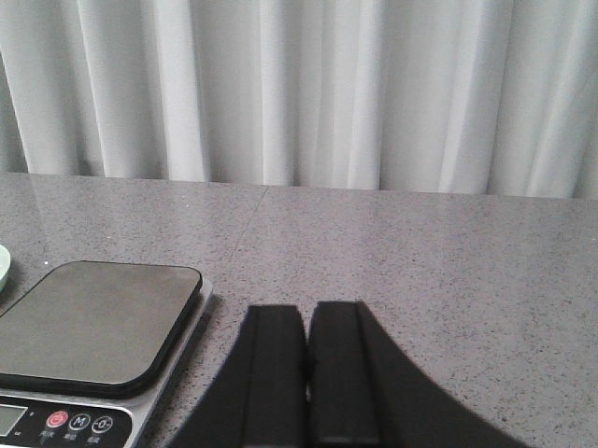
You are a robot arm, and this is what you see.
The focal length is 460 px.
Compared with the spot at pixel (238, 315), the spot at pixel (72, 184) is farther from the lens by 29 cm.
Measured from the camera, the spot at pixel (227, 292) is 45 cm away.
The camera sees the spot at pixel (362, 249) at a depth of 53 cm.
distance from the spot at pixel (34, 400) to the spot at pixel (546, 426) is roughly 33 cm
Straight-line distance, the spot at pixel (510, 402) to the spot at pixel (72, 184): 65 cm.
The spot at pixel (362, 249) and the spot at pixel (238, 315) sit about 18 cm from each other.
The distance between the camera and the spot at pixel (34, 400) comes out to 30 cm.
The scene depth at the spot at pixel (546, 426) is 31 cm.
